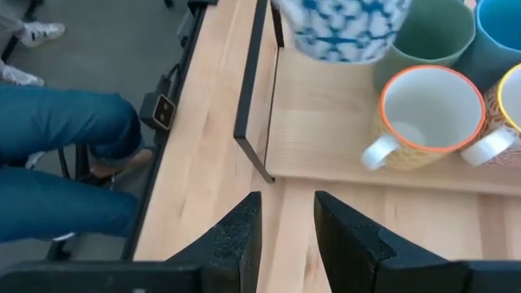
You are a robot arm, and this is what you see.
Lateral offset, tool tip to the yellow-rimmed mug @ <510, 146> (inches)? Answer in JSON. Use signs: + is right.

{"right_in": 8.1}

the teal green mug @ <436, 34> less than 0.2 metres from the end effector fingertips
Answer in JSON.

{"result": false}

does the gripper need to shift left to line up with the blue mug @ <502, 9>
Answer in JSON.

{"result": false}

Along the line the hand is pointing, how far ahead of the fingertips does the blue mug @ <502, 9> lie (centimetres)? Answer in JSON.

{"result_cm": 24.4}

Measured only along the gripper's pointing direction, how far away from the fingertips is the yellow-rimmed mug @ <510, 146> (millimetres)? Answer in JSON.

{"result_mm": 137}

